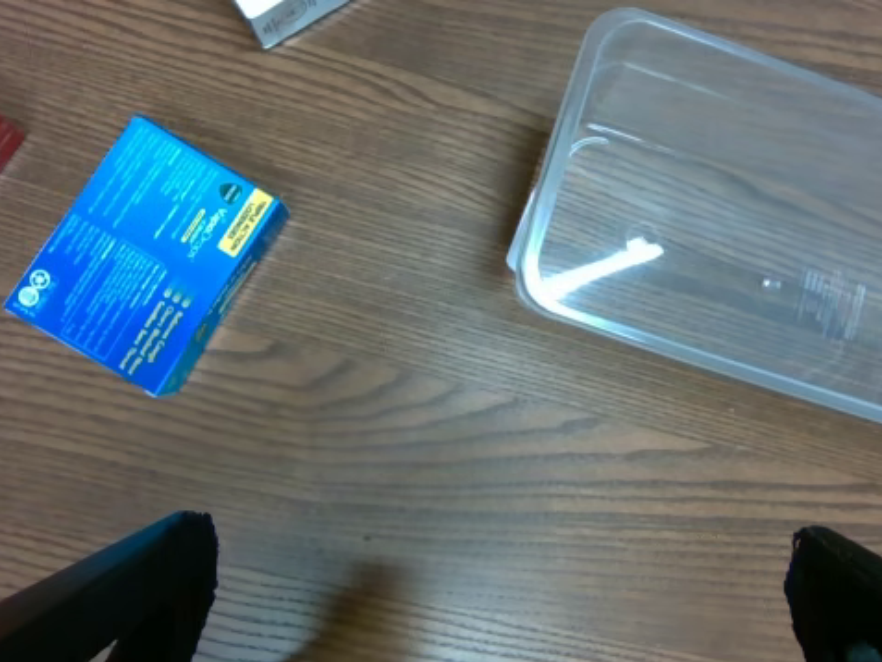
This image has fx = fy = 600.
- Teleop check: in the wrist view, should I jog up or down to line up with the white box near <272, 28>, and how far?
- 7.9 centimeters up
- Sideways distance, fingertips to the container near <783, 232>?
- 16.9 centimeters to the right
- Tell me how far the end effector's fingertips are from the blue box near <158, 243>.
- 26.1 centimeters
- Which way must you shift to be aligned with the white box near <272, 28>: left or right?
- left
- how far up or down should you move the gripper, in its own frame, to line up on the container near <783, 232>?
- 3.0 centimeters down
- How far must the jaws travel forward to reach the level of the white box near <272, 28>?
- 27.4 centimeters
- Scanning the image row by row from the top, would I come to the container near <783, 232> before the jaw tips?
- yes
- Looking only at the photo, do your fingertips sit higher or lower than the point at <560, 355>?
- lower
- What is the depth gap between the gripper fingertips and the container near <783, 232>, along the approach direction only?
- 27.7 centimeters
